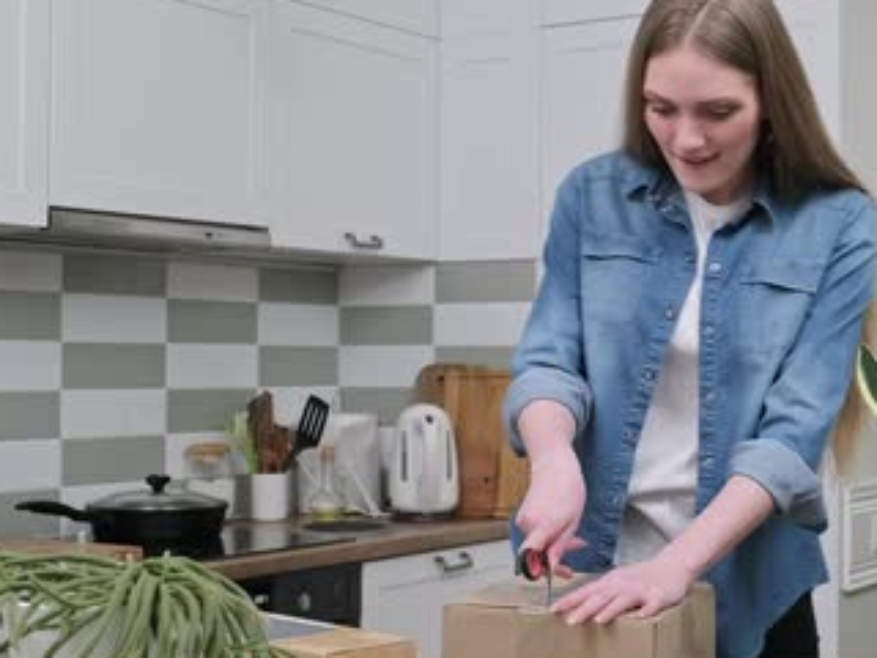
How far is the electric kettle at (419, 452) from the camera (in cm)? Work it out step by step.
Opposite edges: (423, 402), (423, 515)
True size: about 27.3 cm
Size in the image = 515 - 402 = 113 px
Focal length: about 1490 px
Distance = focal length * true size / size in the image = 1490 * 27.3 / 113 = 360.0 cm
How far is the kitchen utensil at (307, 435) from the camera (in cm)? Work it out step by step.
Opposite edges: (318, 395), (291, 467)
True size: about 18.7 cm
Size in the image = sqrt((318 - 291)^2 + (467 - 395)^2) = 77 px
Distance = focal length * true size / size in the image = 1490 * 18.7 / 77 = 361.9 cm
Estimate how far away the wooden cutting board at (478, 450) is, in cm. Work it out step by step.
Opposite edges: (455, 363), (486, 518)
True size: about 38.8 cm
Size in the image = sqrt((486 - 455)^2 + (518 - 363)^2) = 158 px
Distance = focal length * true size / size in the image = 1490 * 38.8 / 158 = 365.9 cm
